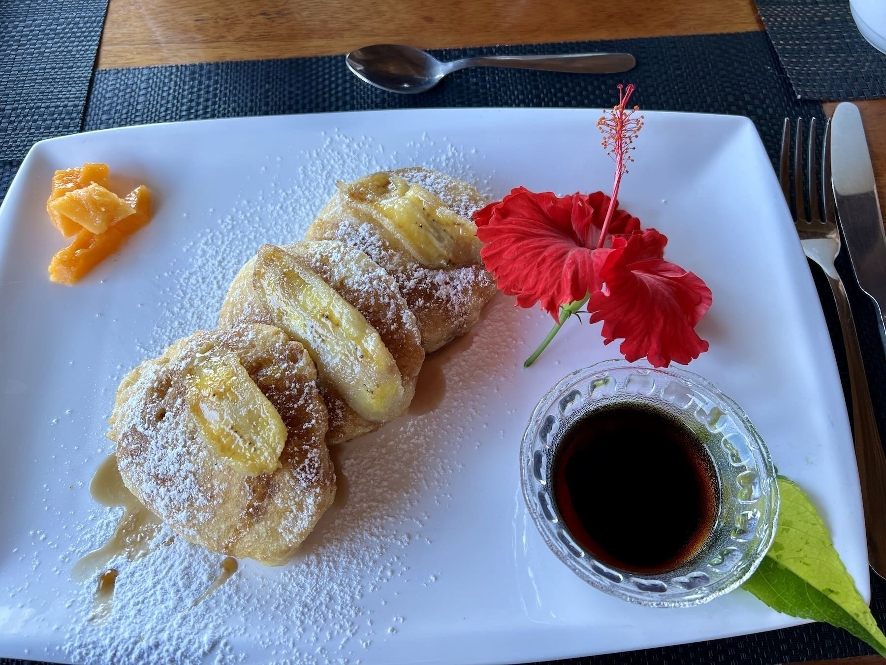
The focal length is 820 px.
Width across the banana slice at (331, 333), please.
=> 2.3 centimetres
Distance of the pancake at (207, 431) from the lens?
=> 27.8 centimetres
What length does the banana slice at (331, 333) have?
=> 7.6 centimetres
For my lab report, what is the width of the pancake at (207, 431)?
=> 8.3 centimetres
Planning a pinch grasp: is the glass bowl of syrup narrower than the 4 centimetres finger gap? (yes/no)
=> no
